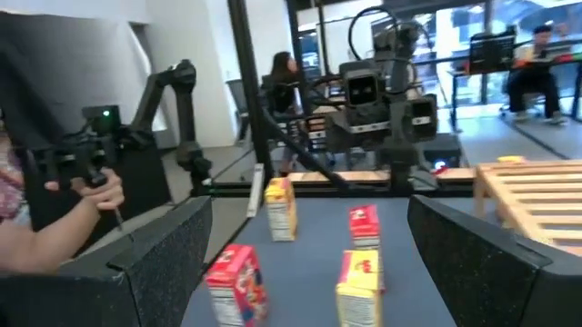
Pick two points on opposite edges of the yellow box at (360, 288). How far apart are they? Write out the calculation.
Physical size ~ 4.6 cm
Opposite edges: (336, 288), (380, 288)
Size in pixels = 380 - 336 = 44 px
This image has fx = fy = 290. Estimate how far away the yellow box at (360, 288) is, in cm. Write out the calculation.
Depth = focal length * physical size / size in pixels = 290 * 4.6 / 44 = 30.3 cm
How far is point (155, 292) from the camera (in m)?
0.068
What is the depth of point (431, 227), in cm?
9.2
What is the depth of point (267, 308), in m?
0.447
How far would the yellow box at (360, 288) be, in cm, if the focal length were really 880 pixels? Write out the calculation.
Depth = focal length * physical size / size in pixels = 880 * 4.6 / 44 = 92.0 cm
